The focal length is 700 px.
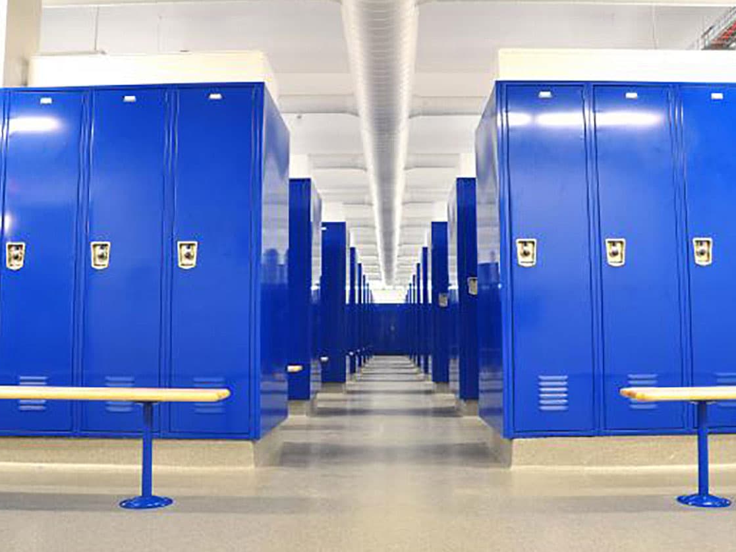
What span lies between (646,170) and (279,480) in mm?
3273

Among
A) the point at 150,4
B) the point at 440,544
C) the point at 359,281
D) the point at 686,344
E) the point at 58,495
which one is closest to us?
the point at 440,544

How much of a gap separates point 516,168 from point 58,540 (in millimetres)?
3571

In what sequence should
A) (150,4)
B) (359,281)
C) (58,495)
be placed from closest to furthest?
1. (58,495)
2. (150,4)
3. (359,281)

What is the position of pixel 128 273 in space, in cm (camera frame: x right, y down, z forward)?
(-166, -2, 491)

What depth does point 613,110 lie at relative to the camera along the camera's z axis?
4.96 m

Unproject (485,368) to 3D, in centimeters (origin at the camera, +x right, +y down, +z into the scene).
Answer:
(92, 73, 552)

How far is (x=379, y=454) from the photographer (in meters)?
5.43

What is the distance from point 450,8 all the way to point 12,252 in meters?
4.91

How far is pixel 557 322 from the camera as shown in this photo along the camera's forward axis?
4.82 meters

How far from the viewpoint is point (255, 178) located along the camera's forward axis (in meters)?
4.89

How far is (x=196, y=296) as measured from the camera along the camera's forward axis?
4.86m

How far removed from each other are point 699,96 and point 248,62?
3.26m

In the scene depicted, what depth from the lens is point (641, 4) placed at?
672 centimetres

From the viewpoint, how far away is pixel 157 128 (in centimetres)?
498

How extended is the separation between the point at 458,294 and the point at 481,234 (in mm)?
2425

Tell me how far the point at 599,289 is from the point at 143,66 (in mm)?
3715

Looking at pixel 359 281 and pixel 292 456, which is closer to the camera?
pixel 292 456

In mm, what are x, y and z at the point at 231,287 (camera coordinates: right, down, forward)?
(-935, 79, 4841)

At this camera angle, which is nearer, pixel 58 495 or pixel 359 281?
pixel 58 495

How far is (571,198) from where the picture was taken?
4898mm

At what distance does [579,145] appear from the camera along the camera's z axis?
4.94 m

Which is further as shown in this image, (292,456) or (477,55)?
(477,55)
